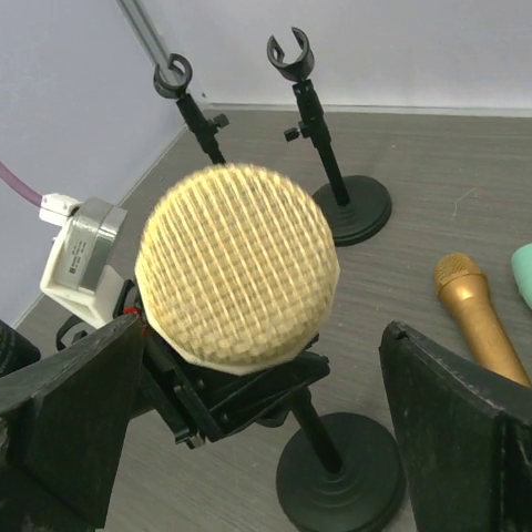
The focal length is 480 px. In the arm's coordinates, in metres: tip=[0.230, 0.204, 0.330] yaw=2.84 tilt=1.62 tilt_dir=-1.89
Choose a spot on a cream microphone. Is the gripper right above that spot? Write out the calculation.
Cream microphone: pixel (237, 266)
Spot straight below the gripper: (259, 329)
Error right in the picture: about 0.011 m, ignoring height (the point only appears left of the landing spot because of the viewpoint)
Error up in the picture: about -0.013 m, ignoring height (the point only appears above the landing spot because of the viewpoint)
Picture right, in the arm's axes = (cos(yaw), sin(yaw)) = (cos(2.84), sin(2.84)) = (-0.955, 0.297)
Picture up, in the arm's axes = (-sin(yaw), cos(yaw)) = (-0.297, -0.955)
Move = error right * picture right + error up * picture up = 0.011 * (-0.955, 0.297) + (-0.013) * (-0.297, -0.955) = (-0.007, 0.016) m
Target = tip + move = (0.230, 0.204) + (-0.007, 0.016) = (0.223, 0.220) m
Length of the move = sqrt((-0.007)^2 + 0.016^2) = 0.017 m
Lined up (within 0.02 m)? 0.017 < 0.02, so yes
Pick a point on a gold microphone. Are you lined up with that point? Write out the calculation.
Gold microphone: pixel (462, 288)
Spot straight below the gripper: (259, 329)
Error right in the picture: about 0.094 m
Error up in the picture: about 0.203 m
Picture right, in the arm's axes = (cos(yaw), sin(yaw)) = (cos(2.84), sin(2.84)) = (-0.955, 0.297)
Picture up, in the arm's axes = (-sin(yaw), cos(yaw)) = (-0.297, -0.955)
Move = error right * picture right + error up * picture up = 0.094 * (-0.955, 0.297) + 0.203 * (-0.297, -0.955) = (-0.150, -0.166) m
Target = tip + move = (0.230, 0.204) + (-0.150, -0.166) = (0.080, 0.038) m
Length of the move = sqrt((-0.150)^2 + (-0.166)^2) = 0.224 m
Lined up (within 0.02 m)? 0.224 >= 0.02, so no
